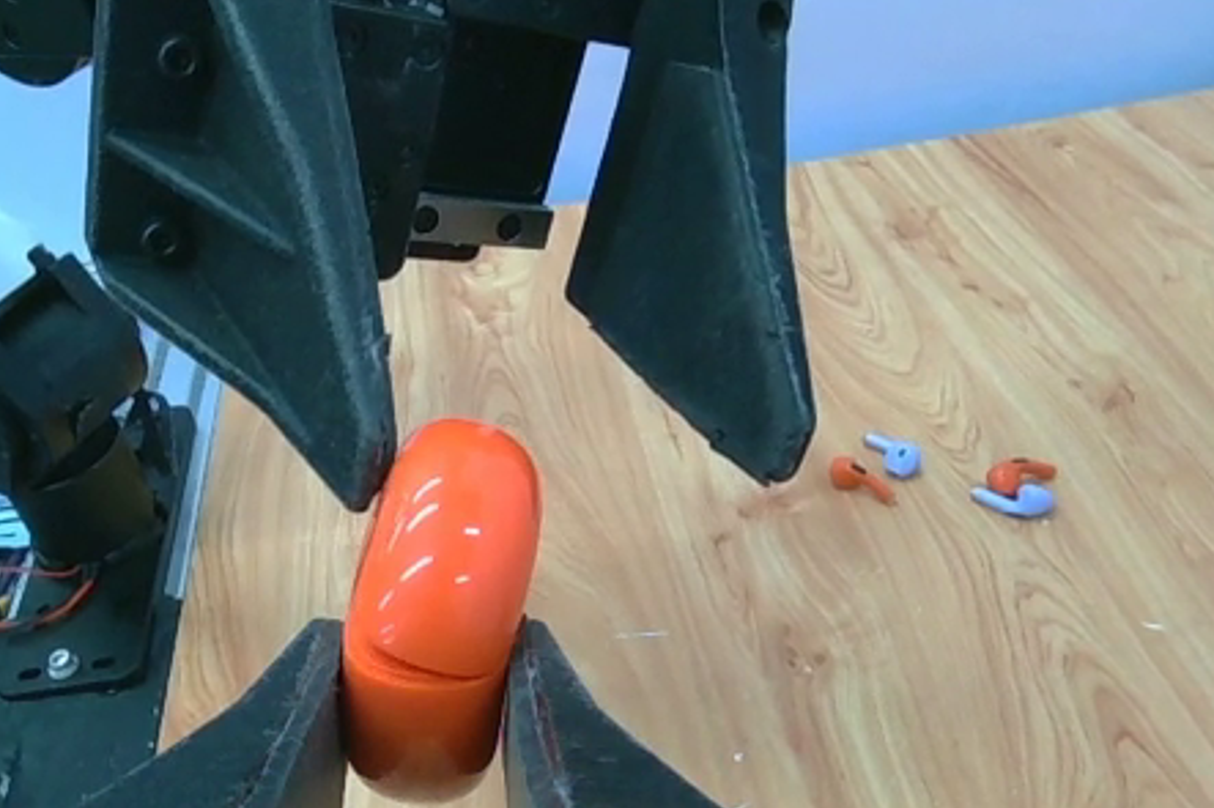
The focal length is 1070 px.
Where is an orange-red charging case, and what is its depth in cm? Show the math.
Pixel: (434, 590)
Endpoints: (396, 794), (476, 419)
Size in the image = √((476 - 396)² + (794 - 419)²) = 383 px
Real size ≈ 4.7 cm
Depth = focal length × real size / size in the image = 1070 × 4.7 / 383 = 13.1 cm
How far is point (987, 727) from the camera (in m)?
0.398
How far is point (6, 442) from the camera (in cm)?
44.6
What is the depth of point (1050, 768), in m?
0.382
